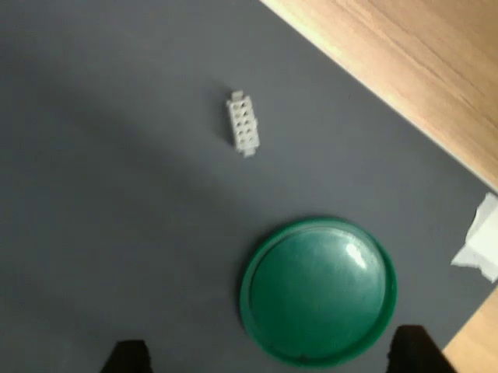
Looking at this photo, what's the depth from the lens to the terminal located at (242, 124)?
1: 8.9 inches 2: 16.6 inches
1
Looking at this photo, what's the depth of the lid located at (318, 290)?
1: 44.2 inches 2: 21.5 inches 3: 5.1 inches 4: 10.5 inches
4
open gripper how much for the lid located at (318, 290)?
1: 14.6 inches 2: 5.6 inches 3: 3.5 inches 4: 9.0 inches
3
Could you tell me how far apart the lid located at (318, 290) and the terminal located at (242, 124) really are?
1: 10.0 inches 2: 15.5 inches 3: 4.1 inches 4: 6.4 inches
3
